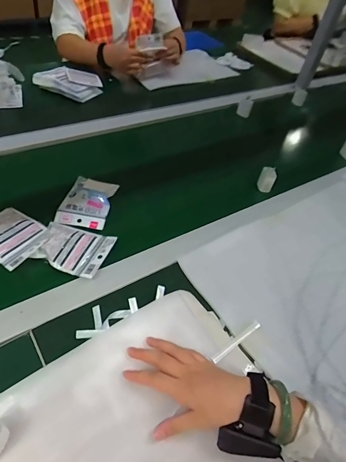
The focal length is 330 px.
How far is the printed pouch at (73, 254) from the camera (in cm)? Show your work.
Endpoints: (30, 257), (116, 237)
True span ≈ 15.7 cm
Span in the image = √((116 - 30)² + (257 - 237)²) = 88 px
Depth = focal length · true span / span in the image = 330 · 15.7 / 88 = 58.9 cm
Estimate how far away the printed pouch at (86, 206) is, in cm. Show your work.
Endpoints: (94, 180), (76, 226)
True span ≈ 10.3 cm
Span in the image = √((94 - 76)² + (226 - 180)²) = 49 px
Depth = focal length · true span / span in the image = 330 · 10.3 / 49 = 69.4 cm
